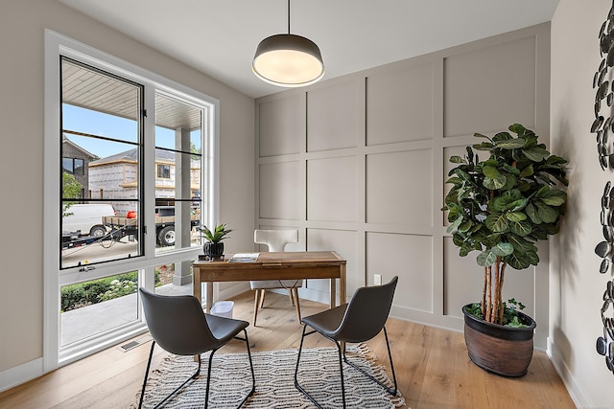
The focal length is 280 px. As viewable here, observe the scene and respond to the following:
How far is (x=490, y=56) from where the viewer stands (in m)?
2.53

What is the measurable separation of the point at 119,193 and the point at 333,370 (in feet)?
7.74

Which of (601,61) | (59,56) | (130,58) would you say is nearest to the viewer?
(601,61)

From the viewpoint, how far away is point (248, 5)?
2123 mm

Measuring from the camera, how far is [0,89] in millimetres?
1817

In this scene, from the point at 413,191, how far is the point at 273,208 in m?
1.84

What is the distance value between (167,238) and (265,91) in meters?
2.22

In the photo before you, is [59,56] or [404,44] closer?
[59,56]

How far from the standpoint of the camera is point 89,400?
1758 mm

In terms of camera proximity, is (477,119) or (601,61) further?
(477,119)

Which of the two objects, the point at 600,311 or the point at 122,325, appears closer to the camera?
the point at 600,311

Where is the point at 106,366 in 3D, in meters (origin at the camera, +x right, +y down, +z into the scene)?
(-1.53, 1.23, 2.13)

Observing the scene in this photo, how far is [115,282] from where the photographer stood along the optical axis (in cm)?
259

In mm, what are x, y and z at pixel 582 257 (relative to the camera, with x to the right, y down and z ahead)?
(1661, 318, 1692)

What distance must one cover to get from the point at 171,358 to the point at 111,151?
1.84 m

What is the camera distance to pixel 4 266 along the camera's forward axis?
72.7 inches

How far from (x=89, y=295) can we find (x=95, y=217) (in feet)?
2.22

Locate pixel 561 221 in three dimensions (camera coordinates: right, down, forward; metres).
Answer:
(1.81, 0.12, 2.00)

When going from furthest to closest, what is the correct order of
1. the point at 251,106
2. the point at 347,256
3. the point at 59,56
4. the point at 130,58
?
1. the point at 251,106
2. the point at 347,256
3. the point at 130,58
4. the point at 59,56

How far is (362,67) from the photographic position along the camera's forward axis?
10.1ft

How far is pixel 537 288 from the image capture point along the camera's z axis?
234cm

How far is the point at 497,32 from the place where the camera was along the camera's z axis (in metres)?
2.44

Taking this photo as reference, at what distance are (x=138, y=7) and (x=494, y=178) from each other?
2.87 meters
